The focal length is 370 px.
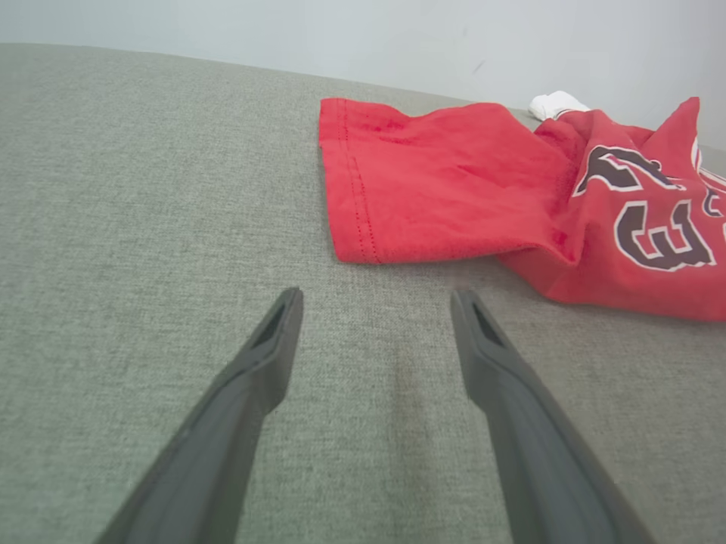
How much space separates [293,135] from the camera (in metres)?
0.239

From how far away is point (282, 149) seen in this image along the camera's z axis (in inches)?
8.86

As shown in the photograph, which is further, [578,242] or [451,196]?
[451,196]

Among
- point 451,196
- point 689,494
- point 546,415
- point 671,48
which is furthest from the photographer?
point 671,48

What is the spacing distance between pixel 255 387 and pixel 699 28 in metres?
0.780

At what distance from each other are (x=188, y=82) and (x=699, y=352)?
1.214 ft

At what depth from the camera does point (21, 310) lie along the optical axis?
5.18 inches

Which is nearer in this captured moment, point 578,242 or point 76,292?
point 76,292

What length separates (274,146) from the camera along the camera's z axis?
226 mm

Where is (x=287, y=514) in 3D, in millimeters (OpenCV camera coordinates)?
(-22, 73, 106)

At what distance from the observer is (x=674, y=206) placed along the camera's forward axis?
0.195 meters

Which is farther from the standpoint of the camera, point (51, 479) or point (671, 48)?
point (671, 48)

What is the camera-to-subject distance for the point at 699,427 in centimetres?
14.3

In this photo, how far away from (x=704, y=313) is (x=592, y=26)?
1.728 ft

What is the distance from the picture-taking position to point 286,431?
4.70 inches

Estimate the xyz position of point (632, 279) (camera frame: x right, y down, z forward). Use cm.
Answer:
(12.6, 0.3, 16.5)

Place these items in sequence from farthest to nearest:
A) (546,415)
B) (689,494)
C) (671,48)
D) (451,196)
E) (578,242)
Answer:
(671,48) → (451,196) → (578,242) → (689,494) → (546,415)

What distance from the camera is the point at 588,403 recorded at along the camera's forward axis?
0.467 ft

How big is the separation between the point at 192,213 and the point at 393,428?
133mm

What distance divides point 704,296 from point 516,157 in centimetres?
12.6

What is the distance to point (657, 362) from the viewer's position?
16.0 cm

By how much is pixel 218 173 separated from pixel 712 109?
31.87 inches

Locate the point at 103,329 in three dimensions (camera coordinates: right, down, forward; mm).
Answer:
(-93, 21, 132)
